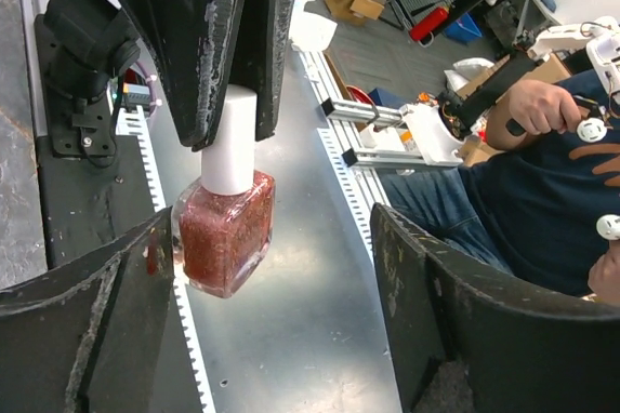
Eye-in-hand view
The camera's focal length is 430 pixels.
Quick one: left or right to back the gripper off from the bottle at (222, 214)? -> Right
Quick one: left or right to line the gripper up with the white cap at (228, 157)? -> Left
